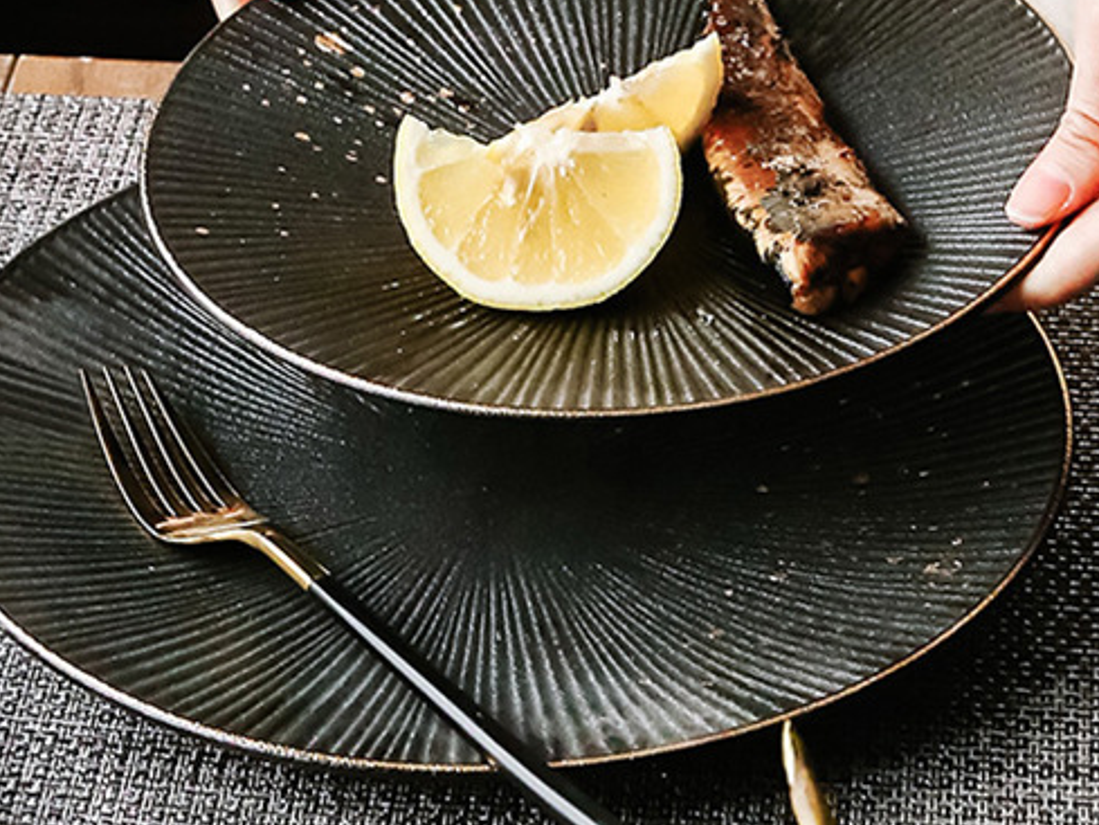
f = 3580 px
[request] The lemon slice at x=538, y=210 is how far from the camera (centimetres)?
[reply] 80.1 centimetres
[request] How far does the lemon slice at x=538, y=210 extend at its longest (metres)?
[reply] 0.063 metres
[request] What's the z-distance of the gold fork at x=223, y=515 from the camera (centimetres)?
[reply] 79.1 centimetres
